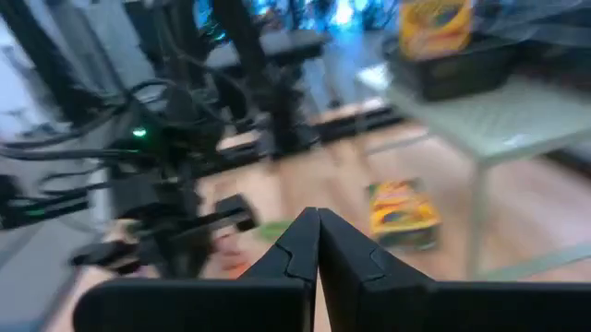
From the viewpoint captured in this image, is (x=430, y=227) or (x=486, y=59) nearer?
(x=486, y=59)

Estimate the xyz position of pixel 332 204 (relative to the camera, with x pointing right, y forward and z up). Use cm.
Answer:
(6.2, 46.1, -5.6)

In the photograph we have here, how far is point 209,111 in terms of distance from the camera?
399 millimetres

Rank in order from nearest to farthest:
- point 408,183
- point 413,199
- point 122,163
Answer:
point 122,163 < point 413,199 < point 408,183

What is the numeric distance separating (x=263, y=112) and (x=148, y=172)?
1.075 ft

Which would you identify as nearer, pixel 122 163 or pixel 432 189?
pixel 122 163

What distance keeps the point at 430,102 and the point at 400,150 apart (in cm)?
23.5

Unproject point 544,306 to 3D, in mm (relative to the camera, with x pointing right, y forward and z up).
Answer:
(28, 33, -16)

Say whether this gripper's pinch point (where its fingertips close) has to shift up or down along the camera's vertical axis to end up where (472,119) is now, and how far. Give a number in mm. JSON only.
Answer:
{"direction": "up", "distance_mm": 64}

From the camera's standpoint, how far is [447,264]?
12.78 inches

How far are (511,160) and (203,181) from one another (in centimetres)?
52.8

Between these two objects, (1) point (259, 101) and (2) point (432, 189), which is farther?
(1) point (259, 101)

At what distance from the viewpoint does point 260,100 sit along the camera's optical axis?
56.9 centimetres

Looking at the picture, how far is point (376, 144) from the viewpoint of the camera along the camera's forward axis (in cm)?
58.6

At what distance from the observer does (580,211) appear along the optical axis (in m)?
0.343

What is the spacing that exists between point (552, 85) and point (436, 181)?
0.194 meters

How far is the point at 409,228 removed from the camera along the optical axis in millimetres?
349

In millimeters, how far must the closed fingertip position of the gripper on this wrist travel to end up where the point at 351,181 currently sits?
401

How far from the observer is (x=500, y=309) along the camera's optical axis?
34mm

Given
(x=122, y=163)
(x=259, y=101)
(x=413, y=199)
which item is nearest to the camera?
(x=122, y=163)

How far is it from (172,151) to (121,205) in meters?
0.093

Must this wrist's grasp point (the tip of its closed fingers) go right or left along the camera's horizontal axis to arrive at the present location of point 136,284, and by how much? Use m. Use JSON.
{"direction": "left", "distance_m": 0.028}

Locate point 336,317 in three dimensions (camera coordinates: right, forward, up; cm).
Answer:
(1.1, 7.3, -3.7)

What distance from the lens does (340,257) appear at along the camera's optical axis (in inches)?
2.77

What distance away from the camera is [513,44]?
0.283 m

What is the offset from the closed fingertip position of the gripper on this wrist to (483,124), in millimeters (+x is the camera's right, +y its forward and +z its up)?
(158, 154, 58)

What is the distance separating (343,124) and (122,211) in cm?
48.2
